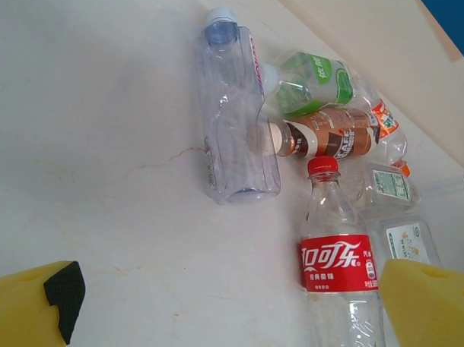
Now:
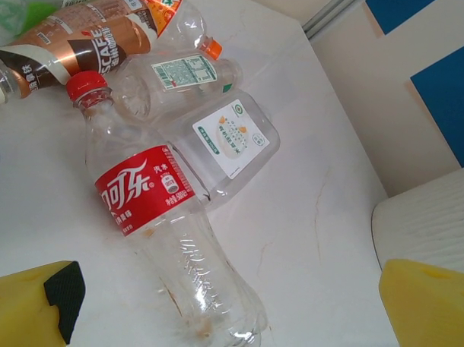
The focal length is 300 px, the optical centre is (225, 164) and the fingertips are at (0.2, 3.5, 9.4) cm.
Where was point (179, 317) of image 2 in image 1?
out of view
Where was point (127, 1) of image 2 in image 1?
[370, 118]
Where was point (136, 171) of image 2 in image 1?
[350, 247]
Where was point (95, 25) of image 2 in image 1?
[348, 128]
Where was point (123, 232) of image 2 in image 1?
[311, 288]
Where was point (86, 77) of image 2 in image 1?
[327, 160]
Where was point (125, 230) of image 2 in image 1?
[318, 287]
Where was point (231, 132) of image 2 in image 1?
[408, 249]
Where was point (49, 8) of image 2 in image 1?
[320, 105]
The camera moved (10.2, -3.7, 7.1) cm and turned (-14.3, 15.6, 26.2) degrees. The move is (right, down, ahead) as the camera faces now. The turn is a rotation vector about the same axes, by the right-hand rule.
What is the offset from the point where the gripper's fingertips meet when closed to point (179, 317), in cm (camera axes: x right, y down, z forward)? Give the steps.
Match in image 1: out of view, so can't triangulate
Depth by eye ≈ 23.8 cm
Right of the camera ≈ -3.7 cm
Down from the camera ≈ 12.3 cm
From the fingertips = (right, down, depth) − fingertips = (-3.7, 12.3, 23.8) − (0.2, 3.5, 9.4) = (-3.9, 8.8, 14.4) cm
Between the fingers? no
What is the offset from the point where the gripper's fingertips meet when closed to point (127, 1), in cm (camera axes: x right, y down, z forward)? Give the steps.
Match in image 1: (370, 118)
Lens distortion: small
Without the rotation = (370, 118) rotated by (14.3, -15.6, -26.2) degrees = (238, 2)
Shift in x = 238 − 127 = 111 px
Pixels from centre = 238 − 225 = 13 px
Depth = (focal length × move right − pixels from centre × move ahead) / shift = (300 × 10.2 − 13 × 7.1) / 111 = (3060 − 92.3) / 111 = 2967.7 / 111 = 26.7 cm
Right of the camera ≈ -8.9 cm
Down from the camera ≈ -14.7 cm
From the fingertips = (right, down, depth) − fingertips = (-8.9, -14.7, 26.7) − (0.2, 3.5, 9.4) = (-9.1, -18.2, 17.3) cm
Between the fingers? no
